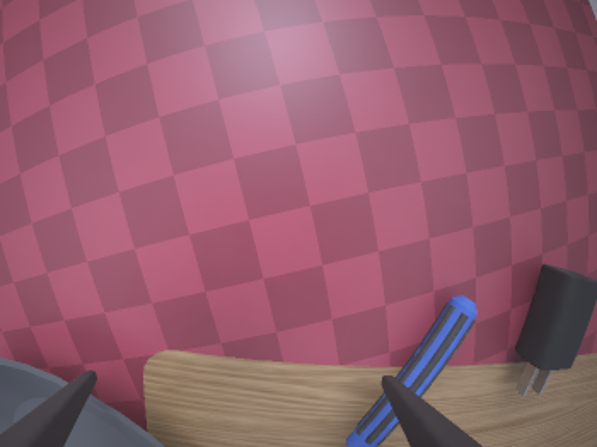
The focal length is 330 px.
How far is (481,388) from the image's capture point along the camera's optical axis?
0.123 m

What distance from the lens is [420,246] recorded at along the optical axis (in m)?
0.109

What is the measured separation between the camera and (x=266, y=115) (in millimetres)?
98

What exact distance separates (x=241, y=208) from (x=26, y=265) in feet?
0.279

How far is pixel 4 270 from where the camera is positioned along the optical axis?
0.092 meters

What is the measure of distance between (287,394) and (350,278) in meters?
0.049

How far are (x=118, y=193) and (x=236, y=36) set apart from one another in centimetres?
6.3

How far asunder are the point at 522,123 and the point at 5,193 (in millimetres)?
200

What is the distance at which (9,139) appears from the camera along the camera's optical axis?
0.087 meters

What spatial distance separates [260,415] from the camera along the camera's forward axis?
0.365 feet

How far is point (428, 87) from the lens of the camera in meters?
0.103

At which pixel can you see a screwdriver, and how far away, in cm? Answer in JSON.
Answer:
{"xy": [413, 376], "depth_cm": 10.5}

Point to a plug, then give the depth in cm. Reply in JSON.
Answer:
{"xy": [555, 325], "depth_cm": 10.0}

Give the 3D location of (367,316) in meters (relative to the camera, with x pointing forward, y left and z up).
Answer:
(0.111, -0.024, -0.031)

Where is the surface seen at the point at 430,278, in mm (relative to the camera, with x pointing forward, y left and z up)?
(112, -48, -19)

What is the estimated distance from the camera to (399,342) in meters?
0.114
